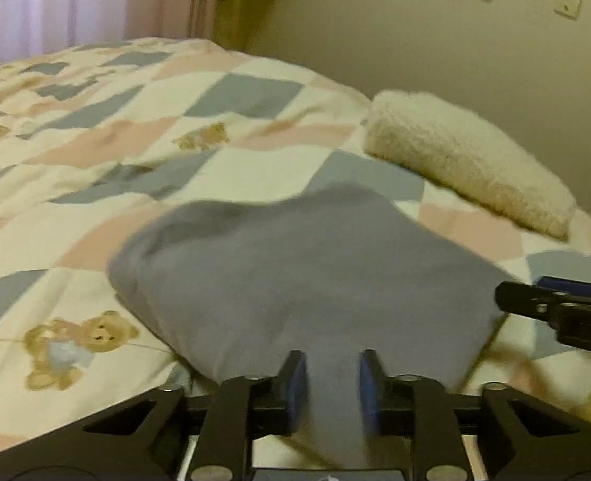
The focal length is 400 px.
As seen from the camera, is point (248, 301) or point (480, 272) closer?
point (248, 301)

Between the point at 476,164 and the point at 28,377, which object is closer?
the point at 28,377

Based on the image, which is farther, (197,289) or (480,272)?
(480,272)

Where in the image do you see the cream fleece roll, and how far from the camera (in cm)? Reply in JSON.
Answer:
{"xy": [467, 159], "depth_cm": 43.6}

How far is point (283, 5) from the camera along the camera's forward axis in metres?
1.879

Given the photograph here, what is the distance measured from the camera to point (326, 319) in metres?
0.202

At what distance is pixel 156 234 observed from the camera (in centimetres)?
24.9

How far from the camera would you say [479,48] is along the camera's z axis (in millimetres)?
1275

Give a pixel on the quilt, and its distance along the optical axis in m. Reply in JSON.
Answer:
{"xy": [68, 187], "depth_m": 0.391}

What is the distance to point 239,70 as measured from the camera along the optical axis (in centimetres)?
65.0

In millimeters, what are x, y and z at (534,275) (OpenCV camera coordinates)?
(207, 28, 300)

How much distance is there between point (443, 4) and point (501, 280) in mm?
1481

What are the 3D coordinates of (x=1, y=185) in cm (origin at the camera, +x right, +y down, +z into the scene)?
(-34.4, -7.1, 36.6)

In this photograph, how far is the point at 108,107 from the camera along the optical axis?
56.7 centimetres

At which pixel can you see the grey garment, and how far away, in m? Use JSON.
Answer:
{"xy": [302, 272], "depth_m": 0.241}

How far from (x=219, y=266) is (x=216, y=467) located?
174mm

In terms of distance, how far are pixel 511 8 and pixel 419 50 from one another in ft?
1.457

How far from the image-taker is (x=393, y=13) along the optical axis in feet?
4.845

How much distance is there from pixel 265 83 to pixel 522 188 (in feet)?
1.460

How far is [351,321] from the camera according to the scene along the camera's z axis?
20.6 cm
